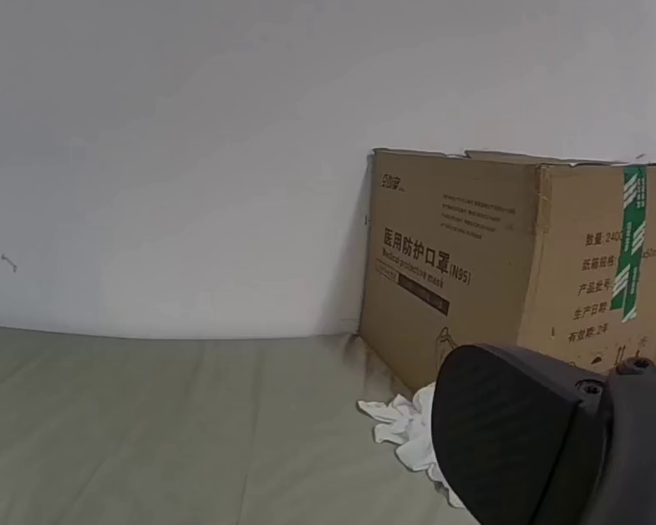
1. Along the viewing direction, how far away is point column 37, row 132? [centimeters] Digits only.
93.4
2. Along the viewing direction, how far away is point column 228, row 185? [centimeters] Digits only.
112.2
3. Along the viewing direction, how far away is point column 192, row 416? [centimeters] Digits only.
84.1
